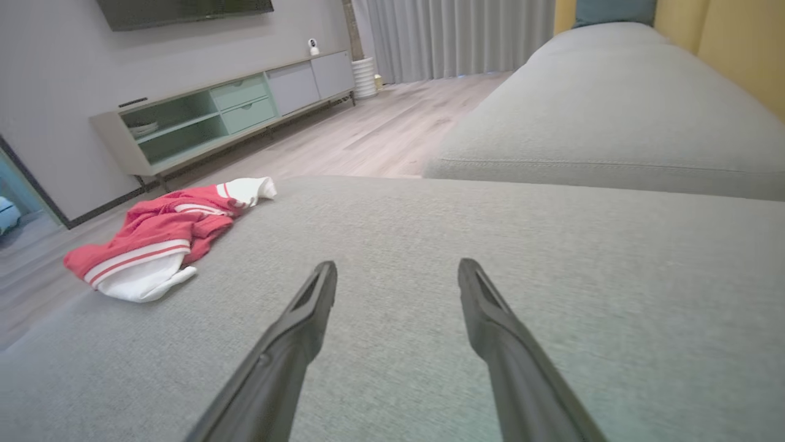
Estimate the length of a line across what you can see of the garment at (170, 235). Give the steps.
Actual size ≈ 22.7 cm
Endpoints: (95, 289), (252, 178)
Size in pixels = √((252 − 95)² + (289 − 178)²) = 192 px
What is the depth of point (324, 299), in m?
0.092
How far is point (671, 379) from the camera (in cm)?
12.9
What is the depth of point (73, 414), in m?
0.195
